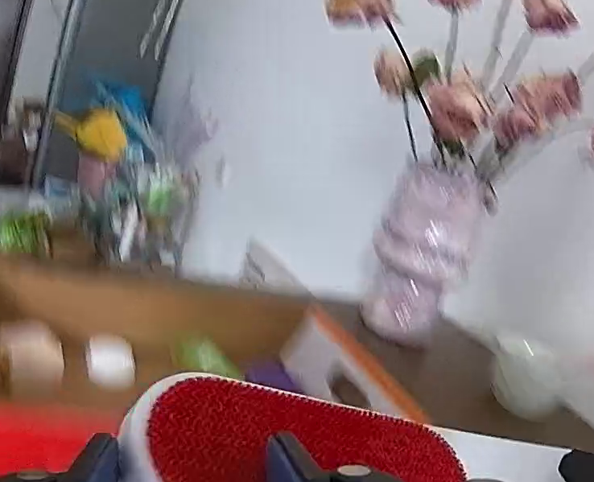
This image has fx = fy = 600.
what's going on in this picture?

a blurry, tilted view of a cluttered surface with a red and white brush-like object up front, an open cardboard box behind it, and a vase of pink flowers against a pale wall.

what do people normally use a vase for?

it's used for holding and displaying flowers.

For this image, determine the depth of the point at 426,226. Measure in millimetres.

773 mm.

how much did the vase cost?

can't tell from the photo.

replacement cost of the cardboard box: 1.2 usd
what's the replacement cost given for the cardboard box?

1.2 usd

